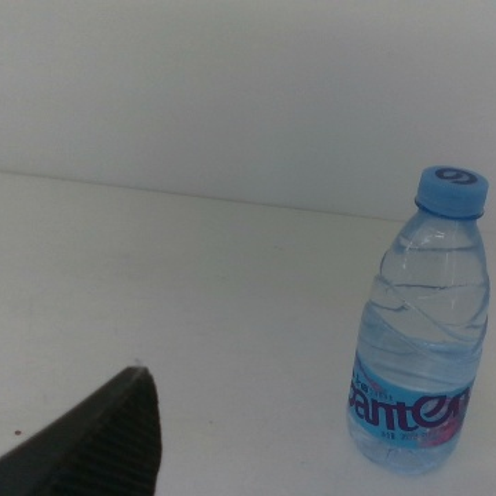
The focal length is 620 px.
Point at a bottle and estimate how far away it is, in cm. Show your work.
Position in the image: (425, 310)
Endpoints: (363, 307), (484, 331)
Size in pixels = sqrt((484 - 363)**2 + (331 - 307)**2) = 123 px
Real size ~ 6.1 cm
Depth = focal length * real size / size in pixels = 620 * 6.1 / 123 = 30.7 cm
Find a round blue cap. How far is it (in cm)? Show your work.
Position in the image: (452, 188)
Endpoints: (418, 184), (486, 200)
Size in pixels = sqrt((486 - 418)**2 + (200 - 184)**2) = 70 px
Real size ~ 3.1 cm
Depth = focal length * real size / size in pixels = 620 * 3.1 / 70 = 27.5 cm
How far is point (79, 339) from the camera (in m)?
0.418
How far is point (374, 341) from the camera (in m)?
0.317
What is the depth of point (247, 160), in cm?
64.0
